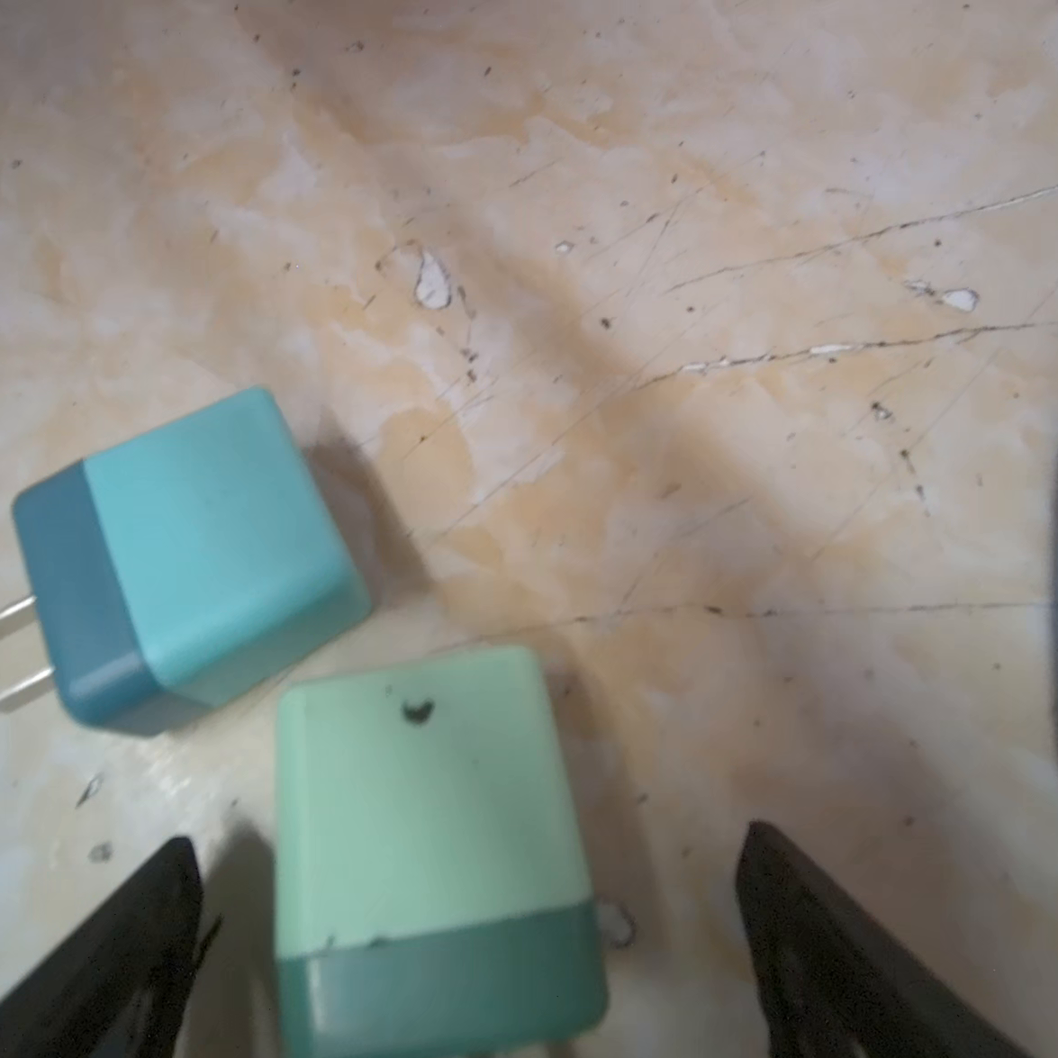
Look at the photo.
the teal plug at (194,561)_width:
45 millimetres
est. distance the teal plug at (194,561) to the mint plug at (429,822):
50 millimetres
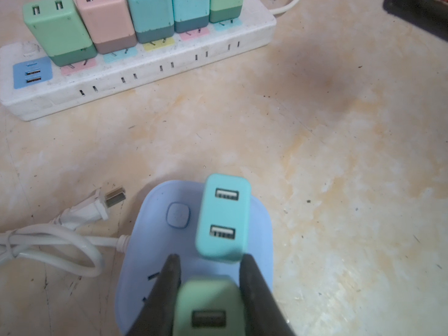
est. distance the teal plug at (222,216) to the pale blue power strip at (154,241):
62 millimetres
